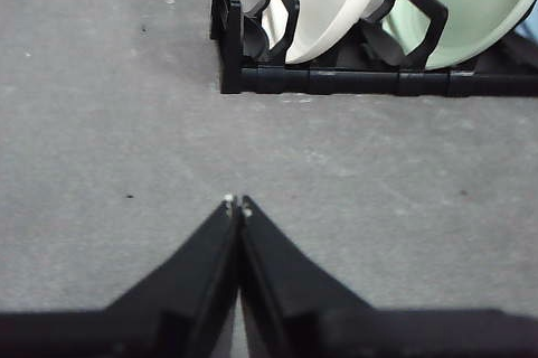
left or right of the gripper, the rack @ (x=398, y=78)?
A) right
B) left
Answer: A
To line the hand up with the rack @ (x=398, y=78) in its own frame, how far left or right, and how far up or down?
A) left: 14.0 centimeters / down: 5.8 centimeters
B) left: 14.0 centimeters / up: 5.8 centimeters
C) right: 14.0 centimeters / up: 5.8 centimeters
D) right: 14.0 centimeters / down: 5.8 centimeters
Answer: D
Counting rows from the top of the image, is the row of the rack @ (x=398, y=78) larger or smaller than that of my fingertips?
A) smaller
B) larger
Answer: A
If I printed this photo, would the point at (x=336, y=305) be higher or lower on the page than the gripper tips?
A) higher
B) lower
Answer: B
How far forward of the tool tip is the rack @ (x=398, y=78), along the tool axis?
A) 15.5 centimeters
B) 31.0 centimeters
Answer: B
